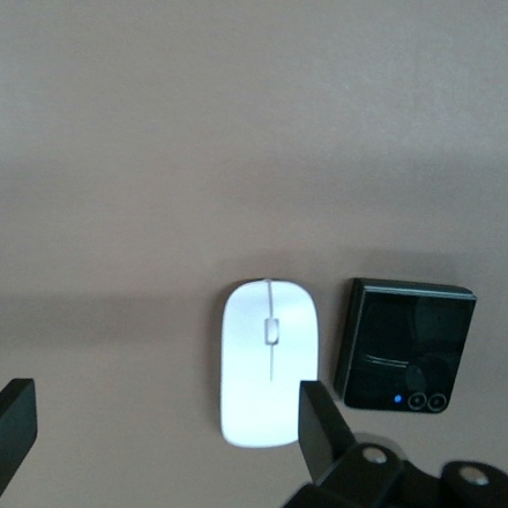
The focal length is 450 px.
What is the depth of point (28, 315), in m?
0.275
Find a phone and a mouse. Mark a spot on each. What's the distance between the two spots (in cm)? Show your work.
Phone: at (404, 344), depth ≈ 27.6 cm
Mouse: at (270, 363), depth ≈ 26.5 cm
Difference in the image plane ≈ 8.6 cm
Depth difference = 27.6 - 26.5 = 1.1 cm
Distance = √(difference in the image plane² + depth difference²) = √(8.6² + 1.1²) = 8.7 cm
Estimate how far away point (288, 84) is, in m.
0.253
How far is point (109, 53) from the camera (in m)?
0.246
